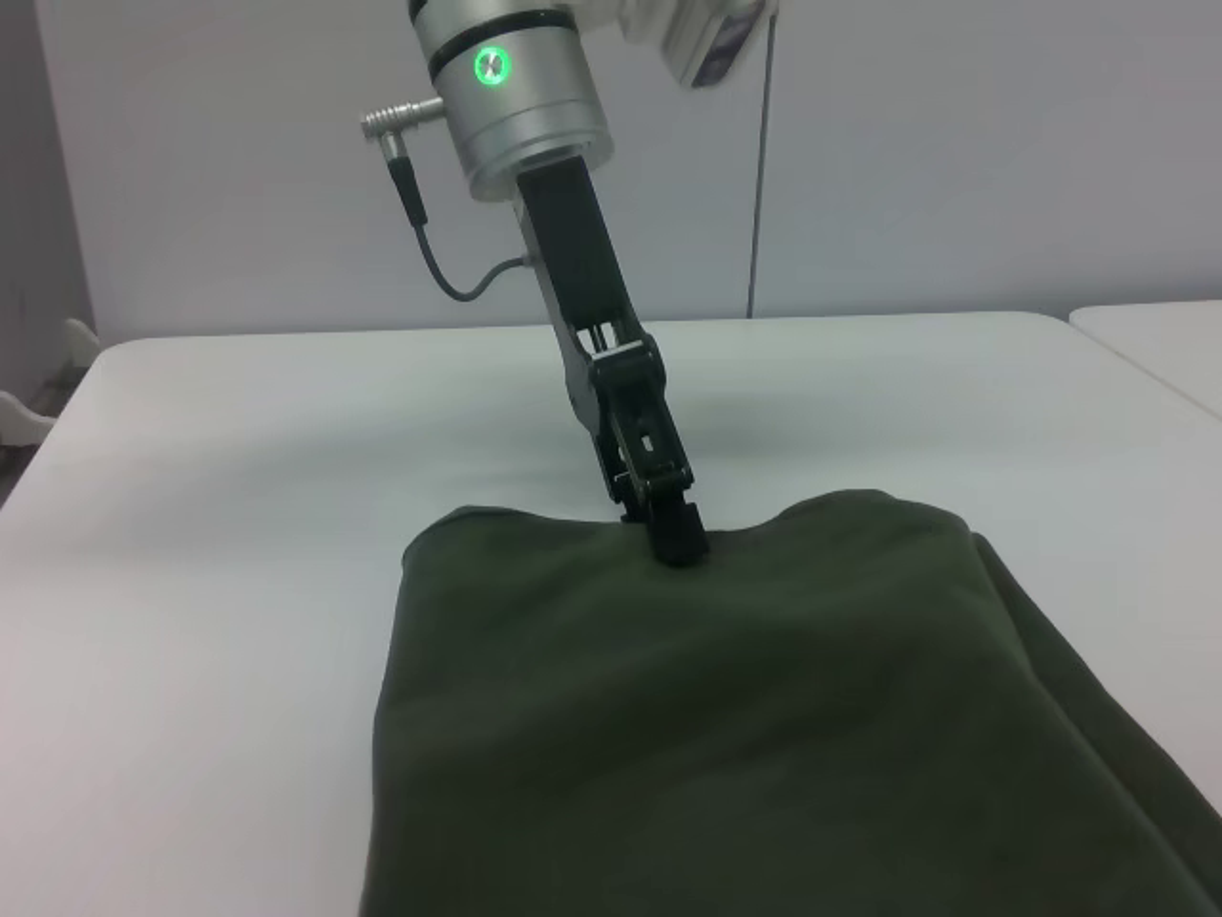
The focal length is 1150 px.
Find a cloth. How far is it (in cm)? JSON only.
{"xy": [837, 721], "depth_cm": 36.6}
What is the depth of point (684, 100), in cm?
70.8
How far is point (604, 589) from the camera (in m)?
0.431
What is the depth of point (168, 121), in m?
0.662
